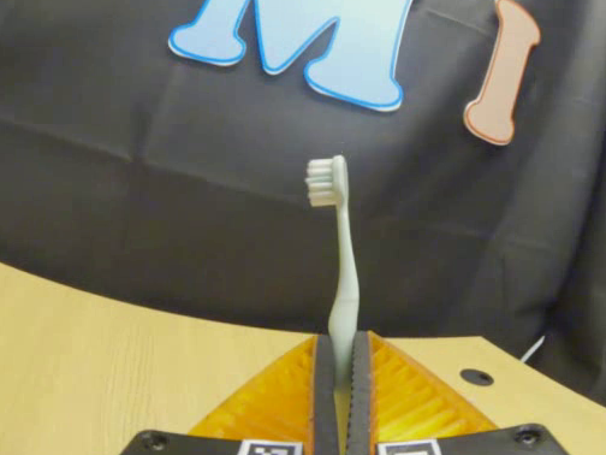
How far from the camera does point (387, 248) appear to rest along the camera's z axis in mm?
704

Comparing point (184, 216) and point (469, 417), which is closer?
point (469, 417)

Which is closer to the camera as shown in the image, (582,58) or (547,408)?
(547,408)

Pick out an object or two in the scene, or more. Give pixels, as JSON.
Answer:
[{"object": "white toothbrush", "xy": [345, 305]}]

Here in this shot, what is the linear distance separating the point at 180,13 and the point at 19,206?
455 millimetres

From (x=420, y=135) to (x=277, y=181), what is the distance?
0.912 ft

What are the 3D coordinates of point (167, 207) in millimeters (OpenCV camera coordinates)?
(-222, -30, 604)

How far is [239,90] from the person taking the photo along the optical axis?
579mm

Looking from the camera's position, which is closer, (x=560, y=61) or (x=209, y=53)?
(x=209, y=53)

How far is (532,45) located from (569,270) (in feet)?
2.16

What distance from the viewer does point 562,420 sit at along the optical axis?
1.381ft

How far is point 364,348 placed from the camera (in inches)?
4.65

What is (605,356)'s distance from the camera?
0.64 meters

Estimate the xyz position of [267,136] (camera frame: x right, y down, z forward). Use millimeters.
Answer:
(-60, -167, 613)

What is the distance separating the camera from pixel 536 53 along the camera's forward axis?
67.6 cm

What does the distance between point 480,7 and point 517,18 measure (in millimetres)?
100

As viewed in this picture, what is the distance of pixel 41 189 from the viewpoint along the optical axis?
0.53 metres

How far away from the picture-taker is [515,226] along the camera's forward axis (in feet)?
2.50
